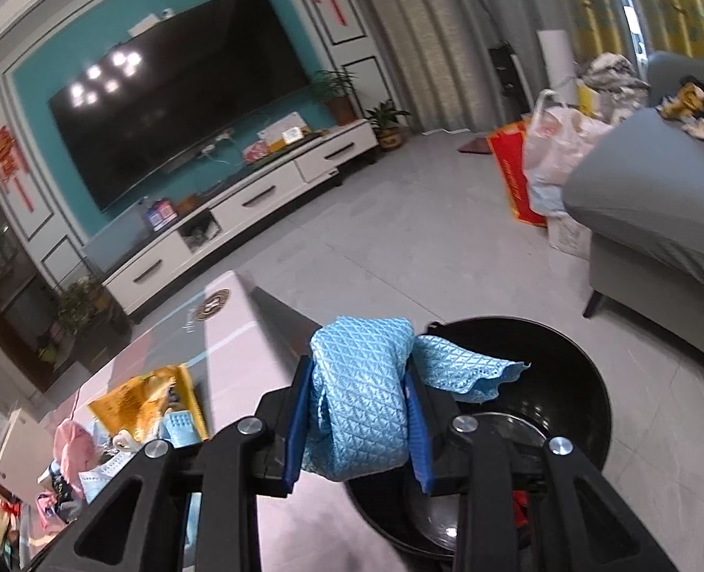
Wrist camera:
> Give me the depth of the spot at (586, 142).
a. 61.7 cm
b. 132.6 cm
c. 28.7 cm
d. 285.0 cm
a
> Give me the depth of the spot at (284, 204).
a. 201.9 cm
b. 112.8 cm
a
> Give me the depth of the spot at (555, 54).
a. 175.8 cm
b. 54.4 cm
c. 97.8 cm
c
